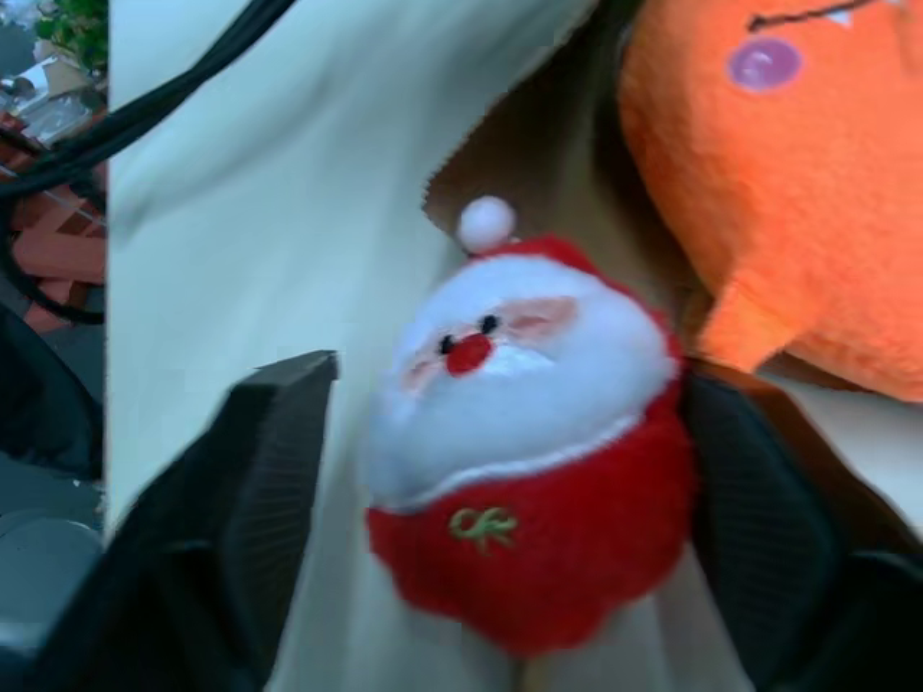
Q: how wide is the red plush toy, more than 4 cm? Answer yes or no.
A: yes
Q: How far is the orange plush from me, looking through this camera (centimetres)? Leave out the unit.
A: 8.7
